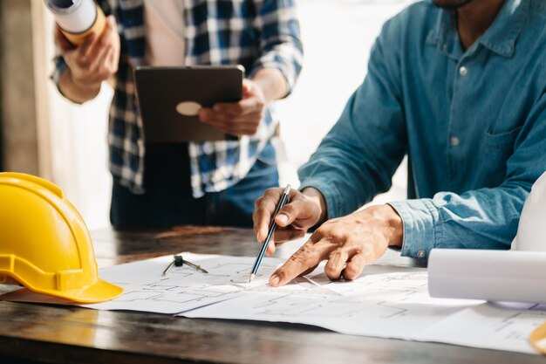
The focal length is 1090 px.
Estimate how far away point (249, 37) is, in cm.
268.5
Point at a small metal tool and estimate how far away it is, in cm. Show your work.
Position in the image: (181, 263)
Opposite edges: (168, 264), (208, 272)
Size in the image = √((208 - 168)² + (272 - 264)²) = 41 px
True size ≈ 7.0 cm
Distance = focal length × true size / size in the image = 1090 × 7.0 / 41 = 186.1 cm
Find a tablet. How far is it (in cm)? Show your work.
Position in the image: (184, 100)
Opposite edges: (140, 113), (242, 82)
Size in the image = √((242 - 140)² + (113 - 82)²) = 107 px
True size ≈ 22.9 cm
Distance = focal length × true size / size in the image = 1090 × 22.9 / 107 = 233.3 cm
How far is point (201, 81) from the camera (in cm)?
229.9
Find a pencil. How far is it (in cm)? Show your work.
Position in the image: (269, 234)
Opposite edges: (249, 282), (289, 184)
Size in the image = √((289 - 249)² + (282 - 184)²) = 106 px
True size ≈ 17.6 cm
Distance = focal length × true size / size in the image = 1090 × 17.6 / 106 = 181.0 cm
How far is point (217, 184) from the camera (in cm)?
259.3
